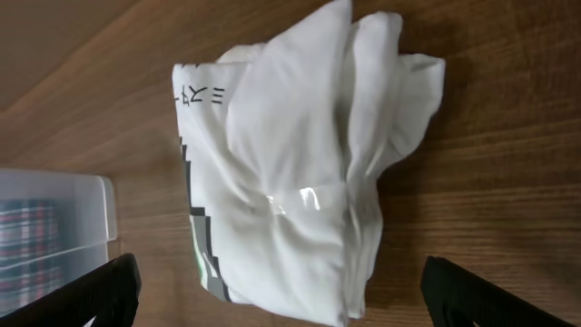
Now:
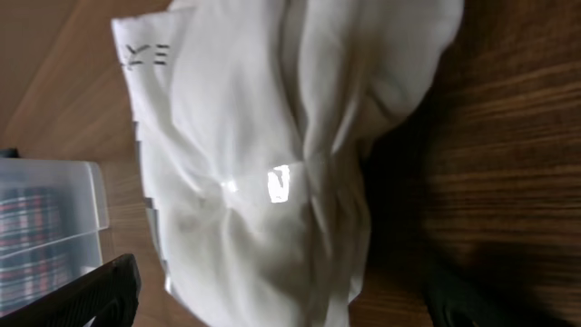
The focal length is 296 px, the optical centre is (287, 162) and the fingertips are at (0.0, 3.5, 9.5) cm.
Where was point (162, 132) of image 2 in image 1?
[218, 155]
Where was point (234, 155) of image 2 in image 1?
[291, 176]
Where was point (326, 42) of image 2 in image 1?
[367, 109]
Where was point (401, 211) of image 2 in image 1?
[400, 218]
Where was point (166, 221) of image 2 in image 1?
[219, 225]
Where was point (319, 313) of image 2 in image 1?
[350, 289]
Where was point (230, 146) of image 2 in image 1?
[287, 169]
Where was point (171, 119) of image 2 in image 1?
[227, 146]
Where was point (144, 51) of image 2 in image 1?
[203, 92]
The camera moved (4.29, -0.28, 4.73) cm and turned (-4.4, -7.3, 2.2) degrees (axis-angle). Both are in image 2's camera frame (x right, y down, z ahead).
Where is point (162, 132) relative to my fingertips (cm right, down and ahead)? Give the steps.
In image 1: (218, 155)
Lens distortion: small
Without the rotation = (218, 155) rotated by (4.4, 7.3, -2.2) degrees = (256, 134)
Disparity in x = 256 - 162 = 94 px
Pixels from centre = 256 - 287 = -31 px
Depth = (focal length * move right - pixels from centre * move ahead) / disparity = (296 * 4.29 - (-31) * 4.73) / 94 = (1269.84 - (-146.63)) / 94 = 1416.47 / 94 = 15.1 cm
Right of the camera = (x - centre x) * depth / focal length = (162 - 287) * 15.1 / 296 = -6.4 cm
Down from the camera = (y - centre y) * depth / focal length = (132 - 162) * 15.1 / 296 = -1.5 cm
From the fingertips = (right, down, depth) - fingertips = (-6.4, -1.5, 15.1) - (0.0, 3.5, 9.5) = (-6.4, -5.0, 5.6) cm
Between the fingers? no
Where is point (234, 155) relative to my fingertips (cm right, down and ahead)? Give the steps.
In image 1: (291, 176)
Lens distortion: small
Without the rotation = (291, 176) rotated by (4.4, 7.3, -2.2) degrees = (329, 152)
Disparity in x = 329 - 234 = 95 px
Pixels from centre = 329 - 287 = 42 px
Depth = (focal length * move right - pixels from centre * move ahead) / disparity = (296 * 4.29 - 42 * 4.73) / 95 = (1269.84 - 198.66) / 95 = 1071.18 / 95 = 11.3 cm
Right of the camera = (x - centre x) * depth / focal length = (234 - 287) * 11.3 / 296 = -2.0 cm
Down from the camera = (y - centre y) * depth / focal length = (155 - 162) * 11.3 / 296 = -0.3 cm
From the fingertips = (right, down, depth) - fingertips = (-2.0, -0.3, 11.3) - (0.0, 3.5, 9.5) = (-2.0, -3.8, 1.8) cm
Between the fingers? no
